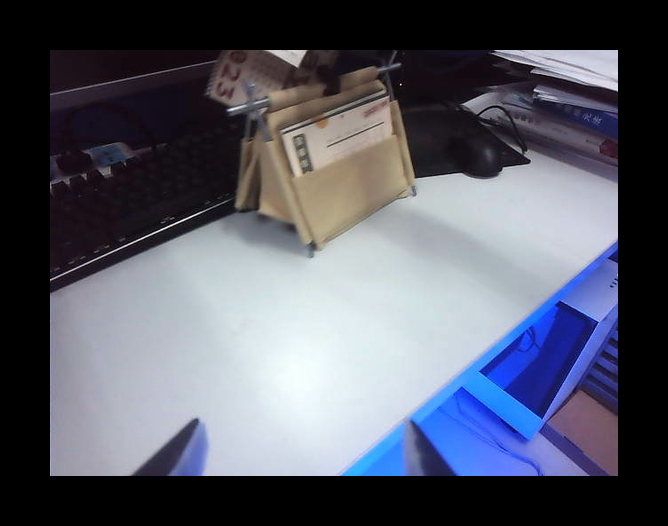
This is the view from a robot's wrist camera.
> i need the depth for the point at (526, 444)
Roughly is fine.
1019 millimetres
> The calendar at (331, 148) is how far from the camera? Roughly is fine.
406 millimetres
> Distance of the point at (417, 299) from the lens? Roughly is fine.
379 millimetres
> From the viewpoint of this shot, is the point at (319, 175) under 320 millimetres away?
No
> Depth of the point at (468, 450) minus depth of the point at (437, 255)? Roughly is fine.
577 millimetres
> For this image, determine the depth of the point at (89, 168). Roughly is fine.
512 millimetres
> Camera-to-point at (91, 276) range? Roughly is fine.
400 millimetres
